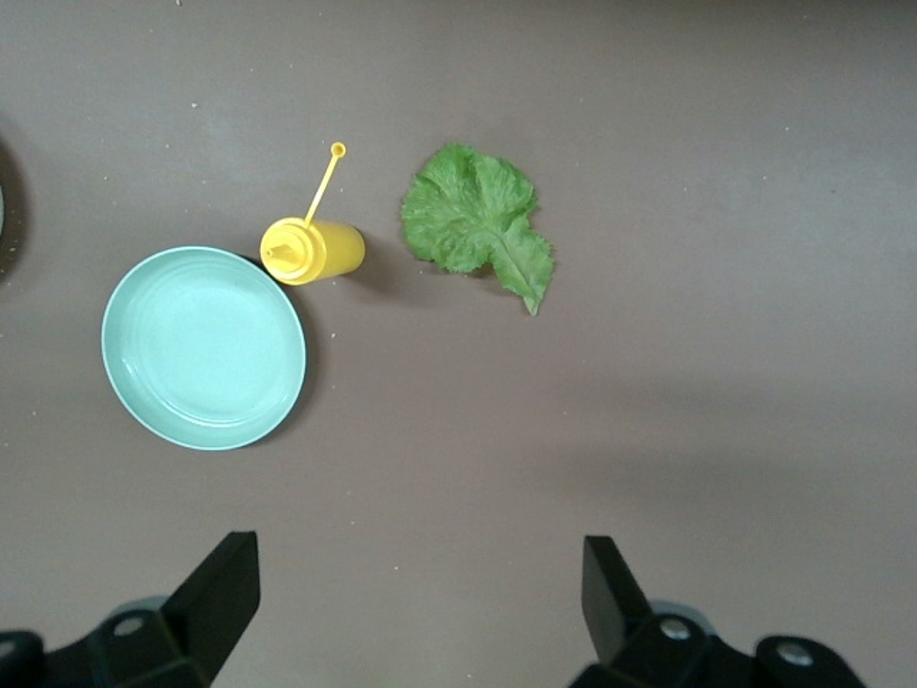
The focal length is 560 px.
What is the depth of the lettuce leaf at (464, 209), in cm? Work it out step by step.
Physical size ≈ 14.3 cm
Edges: (413, 184), (550, 253)
Size in pixels = √((550 − 413)² + (253 − 184)²) = 153 px
Distance from the camera = focal length × physical size ÷ size in pixels = 560 × 14.3 ÷ 153 = 52.3 cm
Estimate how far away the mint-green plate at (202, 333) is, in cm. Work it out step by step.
Physical size ≈ 19.8 cm
Edges: (128, 273), (278, 423)
Size in pixels = √((278 − 128)² + (423 − 273)²) = 212 px
Distance from the camera = focal length × physical size ÷ size in pixels = 560 × 19.8 ÷ 212 = 52.3 cm
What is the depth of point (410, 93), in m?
0.50
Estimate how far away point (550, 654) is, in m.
0.60
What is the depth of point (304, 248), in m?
0.38
